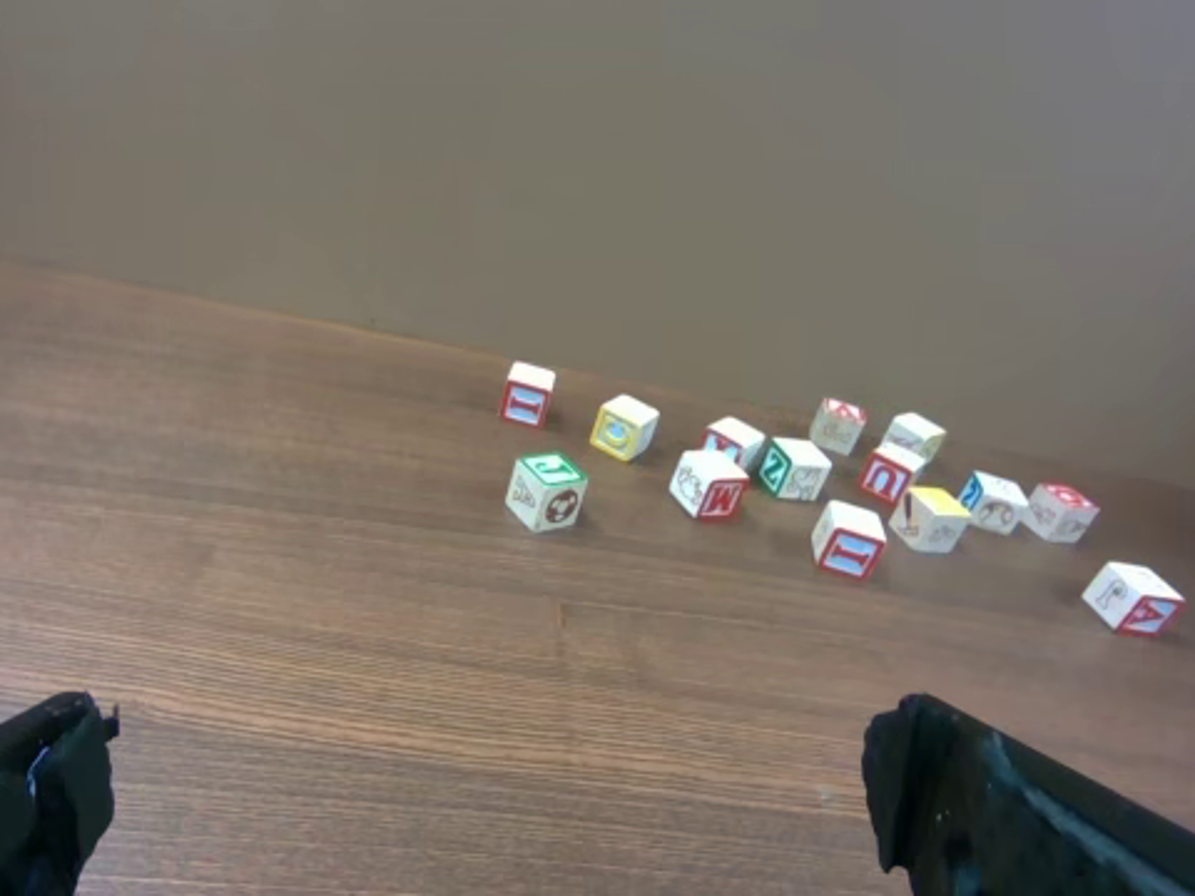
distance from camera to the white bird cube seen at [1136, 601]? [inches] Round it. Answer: 18in.
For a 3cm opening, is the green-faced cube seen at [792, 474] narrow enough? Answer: Nope.
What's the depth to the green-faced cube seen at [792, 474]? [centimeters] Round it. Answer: 52cm.
